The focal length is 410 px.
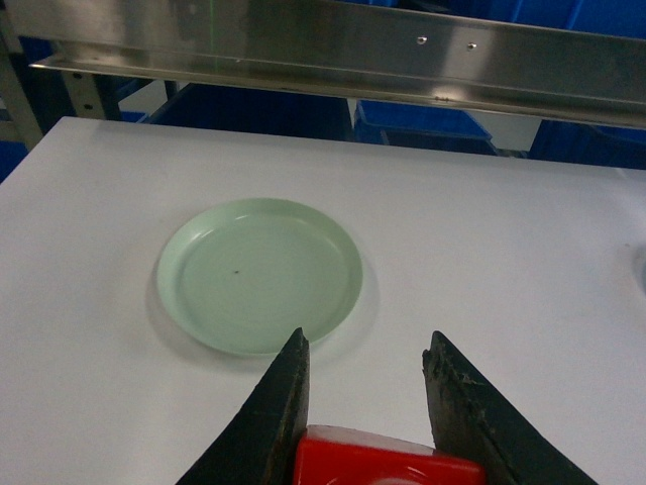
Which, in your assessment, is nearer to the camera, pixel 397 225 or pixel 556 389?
pixel 556 389

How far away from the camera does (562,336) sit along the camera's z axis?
39.1 centimetres

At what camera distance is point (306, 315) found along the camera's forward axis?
361 millimetres

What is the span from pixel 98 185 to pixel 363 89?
0.33 meters

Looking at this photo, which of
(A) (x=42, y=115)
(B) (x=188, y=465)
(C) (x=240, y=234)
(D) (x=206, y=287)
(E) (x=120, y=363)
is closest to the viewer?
(B) (x=188, y=465)

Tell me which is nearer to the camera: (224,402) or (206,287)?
(224,402)

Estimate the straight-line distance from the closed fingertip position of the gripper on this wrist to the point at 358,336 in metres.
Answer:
0.26

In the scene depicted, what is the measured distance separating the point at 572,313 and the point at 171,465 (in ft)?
1.29

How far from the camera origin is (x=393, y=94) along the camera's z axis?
49.7 centimetres

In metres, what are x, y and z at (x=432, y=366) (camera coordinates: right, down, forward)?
(0.024, 0.026, 0.092)

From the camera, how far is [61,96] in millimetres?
625

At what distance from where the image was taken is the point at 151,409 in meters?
0.29

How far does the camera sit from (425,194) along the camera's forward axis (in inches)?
20.49

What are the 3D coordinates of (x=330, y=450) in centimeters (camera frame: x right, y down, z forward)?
(0.0, 3.4, 7.0)

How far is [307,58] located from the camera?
457 millimetres

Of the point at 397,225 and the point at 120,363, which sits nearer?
the point at 120,363

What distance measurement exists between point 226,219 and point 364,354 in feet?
0.65

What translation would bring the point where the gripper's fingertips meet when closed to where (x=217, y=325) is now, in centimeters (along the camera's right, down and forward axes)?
(-10.3, 3.9, 23.7)

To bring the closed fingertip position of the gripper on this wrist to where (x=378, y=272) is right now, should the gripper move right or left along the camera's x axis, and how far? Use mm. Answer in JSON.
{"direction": "right", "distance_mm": 41}

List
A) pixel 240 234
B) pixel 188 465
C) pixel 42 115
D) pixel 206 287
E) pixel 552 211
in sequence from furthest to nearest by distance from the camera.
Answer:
pixel 42 115 > pixel 552 211 > pixel 240 234 > pixel 206 287 > pixel 188 465

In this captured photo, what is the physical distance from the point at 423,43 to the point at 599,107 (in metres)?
0.27

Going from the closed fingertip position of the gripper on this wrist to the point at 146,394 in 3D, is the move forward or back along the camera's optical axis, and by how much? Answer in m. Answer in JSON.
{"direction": "forward", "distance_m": 0.199}

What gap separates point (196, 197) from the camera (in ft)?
1.49

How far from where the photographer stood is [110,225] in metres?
0.41

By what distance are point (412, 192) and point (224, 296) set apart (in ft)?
0.92

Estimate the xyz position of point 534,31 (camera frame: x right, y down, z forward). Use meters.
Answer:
(0.238, -0.255, 0.461)

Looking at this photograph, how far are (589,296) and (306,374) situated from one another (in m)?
0.45
